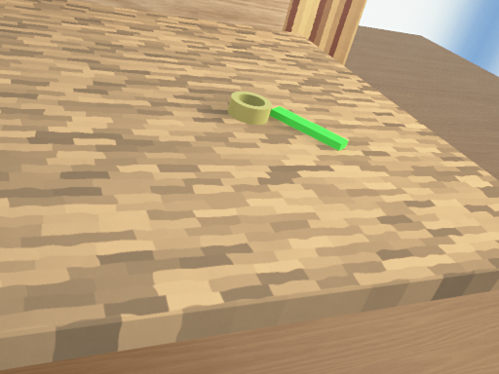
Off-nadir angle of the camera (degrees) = 59
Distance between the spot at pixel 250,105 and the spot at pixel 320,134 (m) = 0.085
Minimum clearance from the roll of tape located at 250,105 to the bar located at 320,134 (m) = 0.006
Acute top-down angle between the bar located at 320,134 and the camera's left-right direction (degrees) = 35
